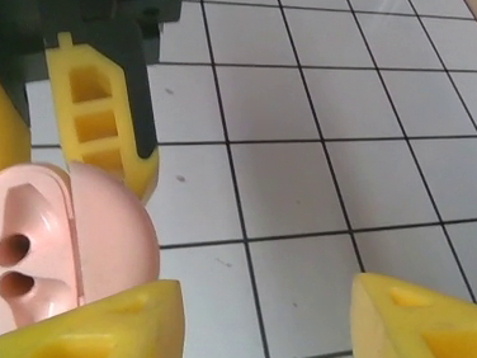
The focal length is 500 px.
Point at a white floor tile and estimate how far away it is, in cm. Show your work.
Position in the image: (303, 274)
Opposite edges: (301, 239), (320, 353)
Span in the image = √((320 − 301)² + (353 − 239)²) = 116 px
Real span ≈ 9.3 cm
Distance from the camera = focal length × real span / span in the image = 500 × 9.3 / 116 = 40.1 cm
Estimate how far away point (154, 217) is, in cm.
41.9
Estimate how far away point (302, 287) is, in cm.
41.5
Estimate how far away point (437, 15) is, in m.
0.700
